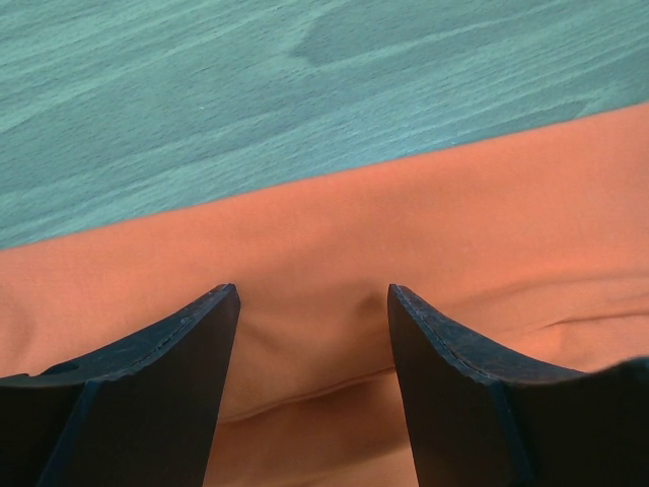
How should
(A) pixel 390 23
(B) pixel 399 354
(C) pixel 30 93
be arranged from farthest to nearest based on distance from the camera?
(A) pixel 390 23 → (C) pixel 30 93 → (B) pixel 399 354

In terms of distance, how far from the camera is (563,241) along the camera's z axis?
0.172 metres

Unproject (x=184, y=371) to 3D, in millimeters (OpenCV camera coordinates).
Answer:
(-36, 30, 98)

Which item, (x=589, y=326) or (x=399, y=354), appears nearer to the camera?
(x=399, y=354)

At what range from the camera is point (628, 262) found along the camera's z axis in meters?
0.174

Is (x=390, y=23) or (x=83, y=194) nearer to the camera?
(x=83, y=194)

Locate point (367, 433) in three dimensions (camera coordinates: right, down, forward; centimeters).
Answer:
(1.5, 6.9, 14.8)

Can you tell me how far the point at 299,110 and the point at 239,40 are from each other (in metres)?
0.040

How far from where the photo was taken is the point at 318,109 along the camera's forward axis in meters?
0.170

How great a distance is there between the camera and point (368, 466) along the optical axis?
14.8 centimetres

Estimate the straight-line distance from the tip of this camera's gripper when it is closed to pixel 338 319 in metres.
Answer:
0.015

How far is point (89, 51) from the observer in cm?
16.0

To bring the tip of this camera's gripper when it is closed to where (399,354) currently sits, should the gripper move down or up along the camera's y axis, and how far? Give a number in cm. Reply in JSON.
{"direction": "down", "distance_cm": 1.9}

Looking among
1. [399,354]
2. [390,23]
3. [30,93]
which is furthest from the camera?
[390,23]

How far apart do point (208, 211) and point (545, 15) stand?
186 mm

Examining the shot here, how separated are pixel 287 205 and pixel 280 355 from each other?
0.191ft

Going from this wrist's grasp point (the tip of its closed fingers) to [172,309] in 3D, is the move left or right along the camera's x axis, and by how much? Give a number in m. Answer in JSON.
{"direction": "left", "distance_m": 0.052}

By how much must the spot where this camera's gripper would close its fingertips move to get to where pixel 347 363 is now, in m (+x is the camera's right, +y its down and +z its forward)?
(0.013, 0.027, 0.002)

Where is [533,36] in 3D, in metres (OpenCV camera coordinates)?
(0.100, -0.103, 0.189)

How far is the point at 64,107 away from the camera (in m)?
0.156

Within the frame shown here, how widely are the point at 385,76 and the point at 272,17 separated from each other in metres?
0.056

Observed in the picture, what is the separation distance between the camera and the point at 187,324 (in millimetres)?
103

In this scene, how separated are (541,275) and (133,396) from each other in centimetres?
16.0

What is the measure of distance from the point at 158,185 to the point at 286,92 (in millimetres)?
66

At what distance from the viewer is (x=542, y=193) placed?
0.574 ft

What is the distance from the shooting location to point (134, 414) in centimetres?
7.3
